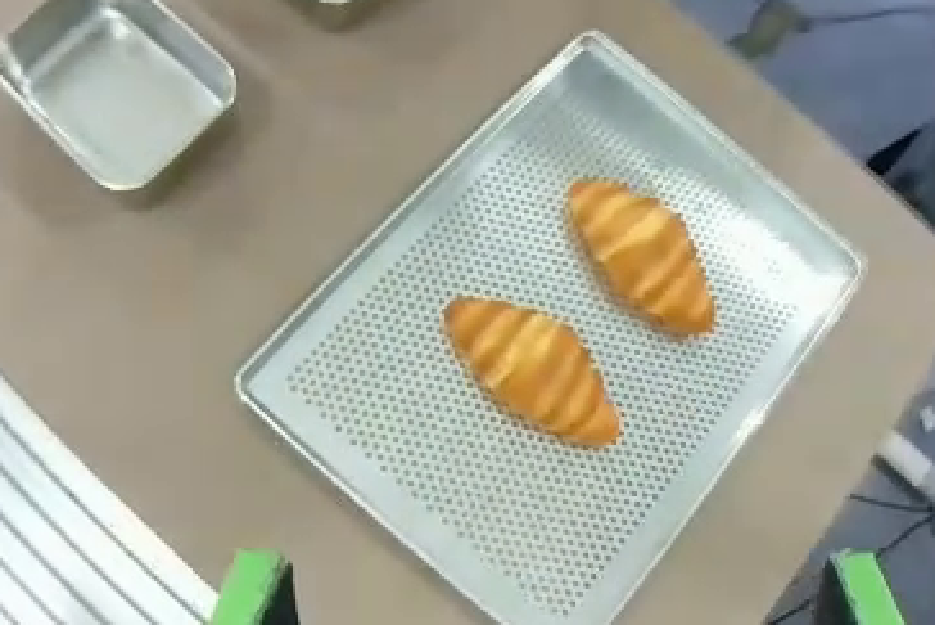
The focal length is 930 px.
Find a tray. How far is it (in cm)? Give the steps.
Pixel: (589, 525)
Edges: (407, 202), (720, 476)
Size in the image = √((720 - 407)² + (476 - 202)²) = 416 px
True size ≈ 30.8 cm
Depth = focal length · true size / size in the image = 930 · 30.8 / 416 = 68.9 cm
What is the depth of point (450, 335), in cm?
64.4
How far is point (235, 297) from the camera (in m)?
0.639
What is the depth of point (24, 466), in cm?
69.2
